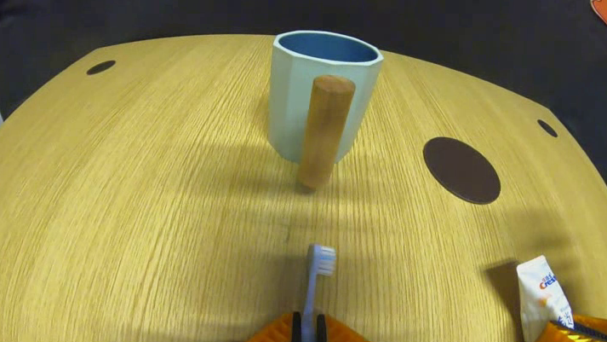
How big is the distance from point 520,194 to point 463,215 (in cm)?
10.7

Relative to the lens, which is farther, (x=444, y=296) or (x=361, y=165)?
(x=361, y=165)

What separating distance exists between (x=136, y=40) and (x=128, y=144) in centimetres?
38.0

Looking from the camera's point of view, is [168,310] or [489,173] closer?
[168,310]

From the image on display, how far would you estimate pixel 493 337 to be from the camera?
12.8 cm

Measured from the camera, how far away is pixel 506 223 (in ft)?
0.67

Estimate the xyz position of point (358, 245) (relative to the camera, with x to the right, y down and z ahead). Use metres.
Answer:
(0.038, 0.057, 0.178)

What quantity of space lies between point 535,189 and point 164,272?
1.273ft

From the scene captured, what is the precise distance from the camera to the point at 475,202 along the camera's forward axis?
0.21m

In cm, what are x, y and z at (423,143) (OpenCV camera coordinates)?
(12.4, -3.5, 26.4)

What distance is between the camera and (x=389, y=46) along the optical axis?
0.43m

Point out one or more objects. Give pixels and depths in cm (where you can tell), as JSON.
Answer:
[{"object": "wooden desktop", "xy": [105, 215], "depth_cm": 17.2}, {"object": "pale blue toothbrush", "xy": [318, 266], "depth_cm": 16.2}, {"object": "dark round coaster", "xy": [461, 170], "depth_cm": 24.2}, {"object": "light blue cup", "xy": [303, 82], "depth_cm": 17.5}, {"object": "wooden handle", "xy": [323, 131]}]

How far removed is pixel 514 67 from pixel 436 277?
522mm

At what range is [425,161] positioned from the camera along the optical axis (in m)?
0.24

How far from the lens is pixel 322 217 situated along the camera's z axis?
0.19 meters

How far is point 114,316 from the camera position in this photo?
12.0cm

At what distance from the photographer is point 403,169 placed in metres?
0.23

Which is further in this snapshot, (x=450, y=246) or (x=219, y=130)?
(x=219, y=130)
